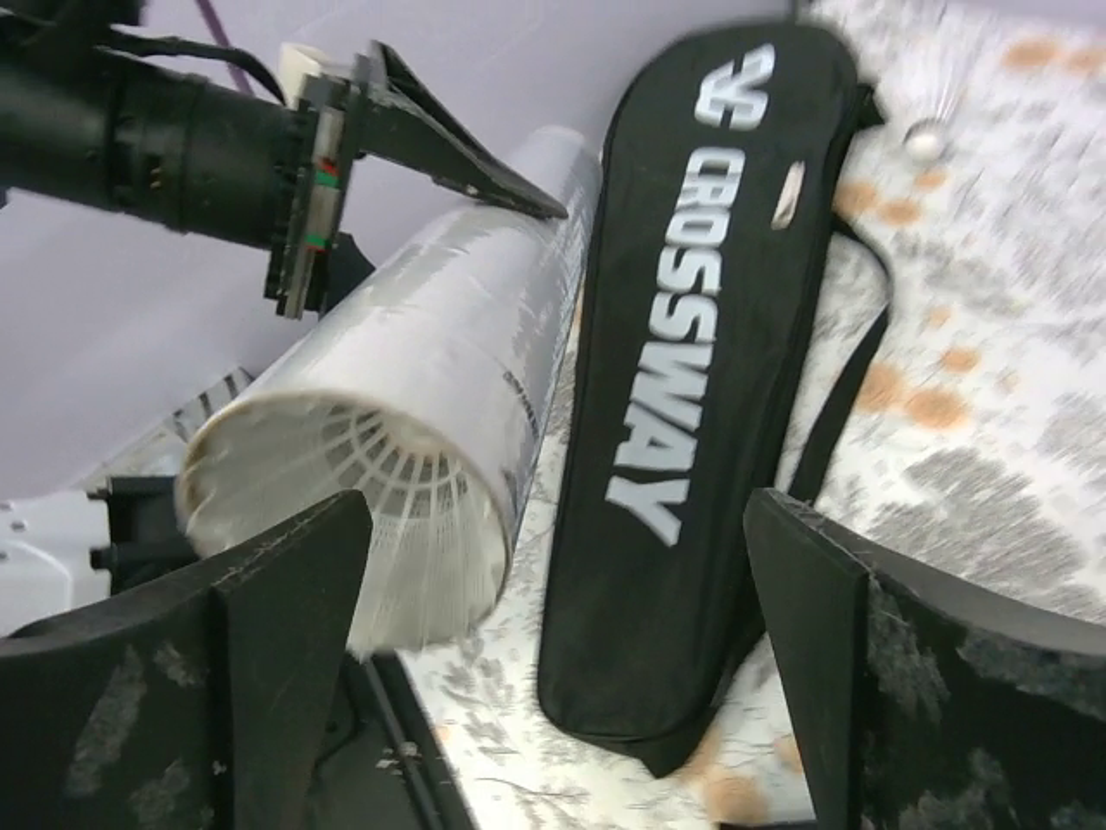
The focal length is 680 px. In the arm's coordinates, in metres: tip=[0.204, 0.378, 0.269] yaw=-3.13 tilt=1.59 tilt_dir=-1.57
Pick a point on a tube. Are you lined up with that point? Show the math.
Tube: pixel (434, 346)
Where the gripper would land, going straight down: (551, 510)
Gap right in the image: about -0.014 m
Gap up in the image: about 0.023 m
Image right, in the arm's axes = (cos(yaw), sin(yaw)) = (cos(-3.13), sin(-3.13)) = (-1.000, -0.012)
Image up, in the arm's axes = (-sin(yaw), cos(yaw)) = (0.012, -1.000)
Move = gap right * image right + gap up * image up = -0.014 * (-1.000, -0.012) + 0.023 * (0.012, -1.000) = (0.014, -0.023) m
Target = tip + move = (0.204, 0.378) + (0.014, -0.023) = (0.218, 0.355) m
Distance to move = sqrt(0.014^2 + (-0.023)^2) = 0.027 m
Lined up (within 0.02 m)? 0.027 >= 0.02, so no
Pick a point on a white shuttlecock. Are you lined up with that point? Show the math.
White shuttlecock: pixel (348, 476)
Where the gripper would land, going straight down: (551, 510)
Gap right in the image: about -0.045 m
Gap up in the image: about 0.011 m
Image right, in the arm's axes = (cos(yaw), sin(yaw)) = (cos(-3.13), sin(-3.13)) = (-1.000, -0.012)
Image up, in the arm's axes = (-sin(yaw), cos(yaw)) = (0.012, -1.000)
Move = gap right * image right + gap up * image up = -0.045 * (-1.000, -0.012) + 0.011 * (0.012, -1.000) = (0.045, -0.010) m
Target = tip + move = (0.204, 0.378) + (0.045, -0.010) = (0.249, 0.368) m
Distance to move = sqrt(0.045^2 + (-0.010)^2) = 0.046 m
Lined up (within 0.02 m)? 0.046 >= 0.02, so no
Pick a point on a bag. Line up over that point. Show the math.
Bag: pixel (709, 383)
Where the gripper would land, going straight down: (551, 510)
Gap right in the image: about 0.029 m
Gap up in the image: about 0.238 m
Image right, in the arm's axes = (cos(yaw), sin(yaw)) = (cos(-3.13), sin(-3.13)) = (-1.000, -0.012)
Image up, in the arm's axes = (-sin(yaw), cos(yaw)) = (0.012, -1.000)
Move = gap right * image right + gap up * image up = 0.029 * (-1.000, -0.012) + 0.238 * (0.012, -1.000) = (-0.026, -0.238) m
Target = tip + move = (0.204, 0.378) + (-0.026, -0.238) = (0.178, 0.140) m
Distance to move = sqrt((-0.026)^2 + (-0.238)^2) = 0.239 m
Lined up already (within 0.02 m)? 0.239 >= 0.02, so no
